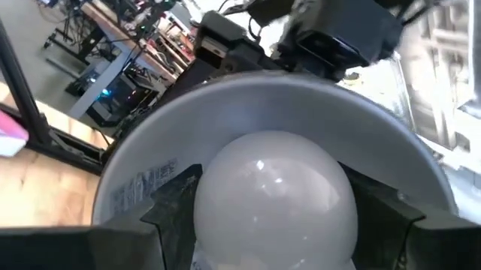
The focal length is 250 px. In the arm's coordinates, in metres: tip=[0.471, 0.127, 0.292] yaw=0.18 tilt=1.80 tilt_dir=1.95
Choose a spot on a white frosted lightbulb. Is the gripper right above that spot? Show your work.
White frosted lightbulb: pixel (274, 196)
Going straight down, the gripper lands: below the image
Error right in the image ≈ 0.000 m
Error up in the image ≈ -0.035 m (measured parallel to the ground, though from here the point appears above the landing spot)
Image right, in the arm's axes = (cos(yaw), sin(yaw)) = (cos(0.18), sin(0.18)) = (0.984, 0.179)
Image up, in the arm's axes = (-sin(yaw), cos(yaw)) = (-0.179, 0.984)
Move = error right × image right + error up × image up = 0.000 × (0.984, 0.179) + (-0.035) × (-0.179, 0.984) = (0.006, -0.034) m
Target = tip + move = (0.471, 0.127) + (0.006, -0.034) = (0.477, 0.093) m
Distance to move = √(0.006² + (-0.034)²) = 0.035 m
Lined up (within 0.02 m)? 0.035 ≥ 0.02, so no
